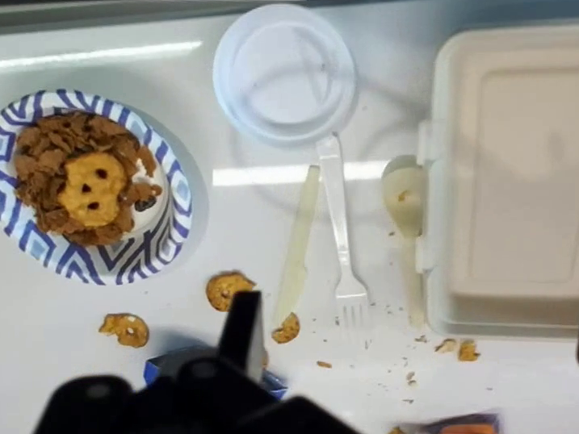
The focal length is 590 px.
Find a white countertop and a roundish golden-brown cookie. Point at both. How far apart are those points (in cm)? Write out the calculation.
White countertop: at (6, 423), depth ≈ 60.5 cm
Roundish golden-brown cookie: at (126, 331), depth ≈ 52.1 cm
Gap in the image plane ≈ 18.2 cm
Depth gap = 60.5 − 52.1 = 8.4 cm
Straight-line distance = √(gap in the image plane² + depth gap²) = √(18.2² + 8.4²) = 20.0 cm
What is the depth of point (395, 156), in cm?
42.0
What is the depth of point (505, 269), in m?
0.453
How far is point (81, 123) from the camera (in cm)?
41.2
